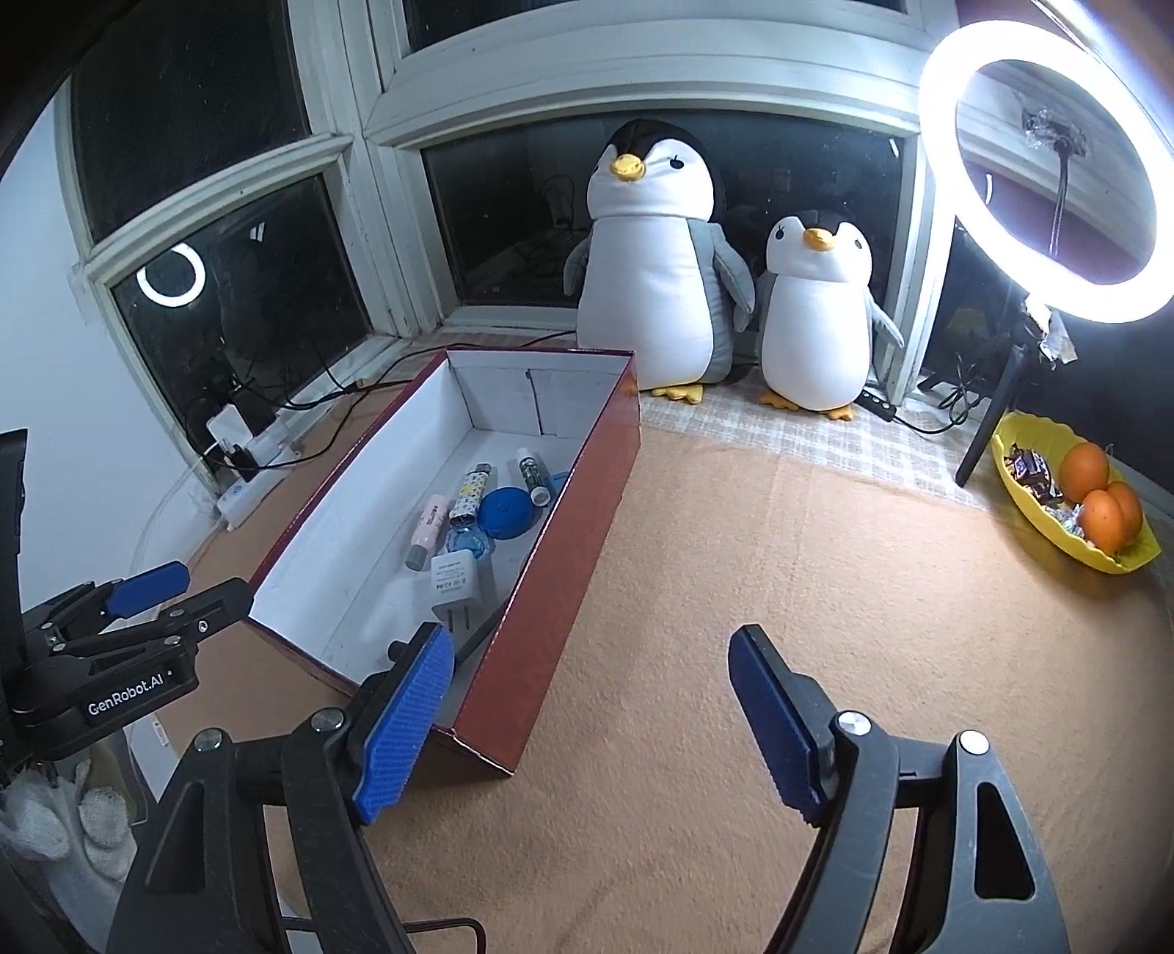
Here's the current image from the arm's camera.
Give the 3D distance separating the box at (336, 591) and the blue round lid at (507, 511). About 159 mm apart.
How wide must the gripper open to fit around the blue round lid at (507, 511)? Just about 48 mm.
